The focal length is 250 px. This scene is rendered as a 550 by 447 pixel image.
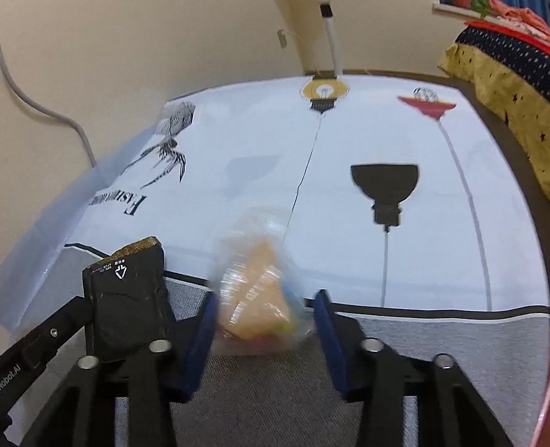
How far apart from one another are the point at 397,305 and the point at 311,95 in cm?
27.5

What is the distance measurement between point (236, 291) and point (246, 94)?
12.31 inches

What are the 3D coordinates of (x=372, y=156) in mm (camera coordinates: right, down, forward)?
(83, -57, 199)

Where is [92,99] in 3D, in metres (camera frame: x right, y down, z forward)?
(-0.257, -0.184, 0.261)

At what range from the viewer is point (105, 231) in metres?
0.221

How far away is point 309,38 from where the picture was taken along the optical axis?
105.4 centimetres

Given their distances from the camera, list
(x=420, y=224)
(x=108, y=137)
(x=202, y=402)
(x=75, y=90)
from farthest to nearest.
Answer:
(x=108, y=137) > (x=75, y=90) > (x=420, y=224) > (x=202, y=402)

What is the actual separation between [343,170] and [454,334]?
145 millimetres

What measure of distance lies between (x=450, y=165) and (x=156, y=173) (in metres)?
0.300

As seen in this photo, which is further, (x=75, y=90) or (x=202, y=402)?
(x=75, y=90)

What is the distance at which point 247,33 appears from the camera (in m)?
0.639

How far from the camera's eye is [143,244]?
0.536ft

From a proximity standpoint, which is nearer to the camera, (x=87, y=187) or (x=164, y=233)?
(x=164, y=233)

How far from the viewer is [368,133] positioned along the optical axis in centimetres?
22.3

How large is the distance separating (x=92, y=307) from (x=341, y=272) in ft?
0.535

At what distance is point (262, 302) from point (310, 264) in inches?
1.72

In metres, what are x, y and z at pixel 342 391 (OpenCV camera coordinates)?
(0.021, 0.051, 0.063)

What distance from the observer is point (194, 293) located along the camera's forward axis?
15.3 centimetres

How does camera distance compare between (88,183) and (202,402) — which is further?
(88,183)

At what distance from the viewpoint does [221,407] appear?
0.102 metres

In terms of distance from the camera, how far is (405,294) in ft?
0.394

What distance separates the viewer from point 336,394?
0.097 meters

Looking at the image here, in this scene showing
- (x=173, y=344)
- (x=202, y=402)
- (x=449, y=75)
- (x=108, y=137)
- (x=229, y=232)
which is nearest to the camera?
(x=173, y=344)
